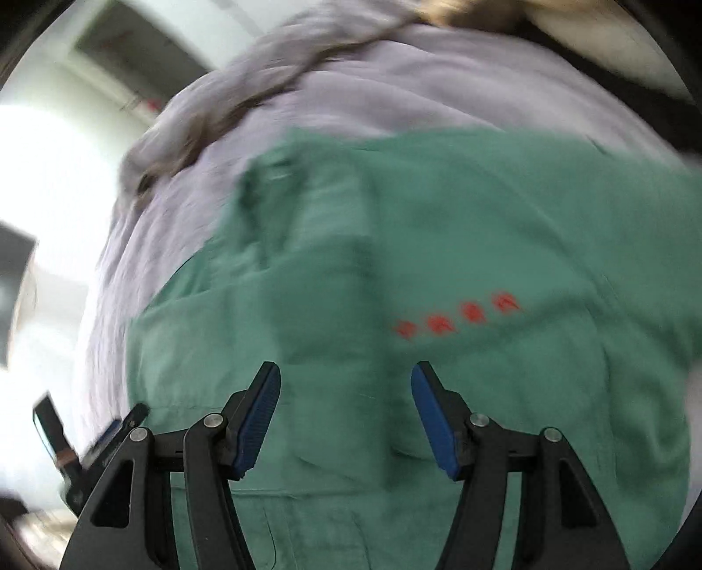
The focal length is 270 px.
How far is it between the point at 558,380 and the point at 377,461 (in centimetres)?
10.8

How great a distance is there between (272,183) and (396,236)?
138 mm

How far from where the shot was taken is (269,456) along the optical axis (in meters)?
0.16

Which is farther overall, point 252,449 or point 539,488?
point 252,449

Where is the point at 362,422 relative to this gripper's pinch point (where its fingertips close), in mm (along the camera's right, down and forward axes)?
(8, 33, 10)

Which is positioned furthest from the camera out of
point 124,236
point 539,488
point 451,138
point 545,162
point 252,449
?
point 124,236

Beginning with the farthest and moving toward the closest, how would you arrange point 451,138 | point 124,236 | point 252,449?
point 124,236 > point 451,138 > point 252,449

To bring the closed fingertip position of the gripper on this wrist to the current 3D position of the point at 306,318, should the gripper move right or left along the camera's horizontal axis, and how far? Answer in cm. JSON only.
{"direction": "left", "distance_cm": 2.7}

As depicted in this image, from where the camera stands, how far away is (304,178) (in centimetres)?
21.7

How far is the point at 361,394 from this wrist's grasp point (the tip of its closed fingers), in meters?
0.03

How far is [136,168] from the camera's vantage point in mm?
456

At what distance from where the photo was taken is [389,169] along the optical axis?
18.3cm

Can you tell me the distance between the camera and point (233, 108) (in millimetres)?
356

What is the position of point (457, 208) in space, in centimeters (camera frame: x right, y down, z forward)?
(7.1, -5.7, 15.4)

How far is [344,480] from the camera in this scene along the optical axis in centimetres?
13.8

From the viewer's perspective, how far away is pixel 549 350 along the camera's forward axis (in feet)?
0.36

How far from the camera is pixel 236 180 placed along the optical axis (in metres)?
0.24

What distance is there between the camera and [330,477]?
0.465 feet

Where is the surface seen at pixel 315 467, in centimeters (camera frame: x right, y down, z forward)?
(-1.9, 10.7, 14.7)

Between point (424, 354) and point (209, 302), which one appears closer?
point (424, 354)

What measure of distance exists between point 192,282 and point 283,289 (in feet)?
0.42

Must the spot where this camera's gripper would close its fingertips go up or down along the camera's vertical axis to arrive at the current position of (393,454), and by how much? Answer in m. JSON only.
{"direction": "down", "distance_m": 0.049}

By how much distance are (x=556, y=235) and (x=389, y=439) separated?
15.4cm

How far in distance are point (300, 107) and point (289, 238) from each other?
0.759 feet

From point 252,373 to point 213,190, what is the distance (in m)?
0.25

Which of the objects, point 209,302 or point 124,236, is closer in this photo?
point 209,302

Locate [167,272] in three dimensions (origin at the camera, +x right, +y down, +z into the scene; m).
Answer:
(-0.224, -0.033, 0.288)
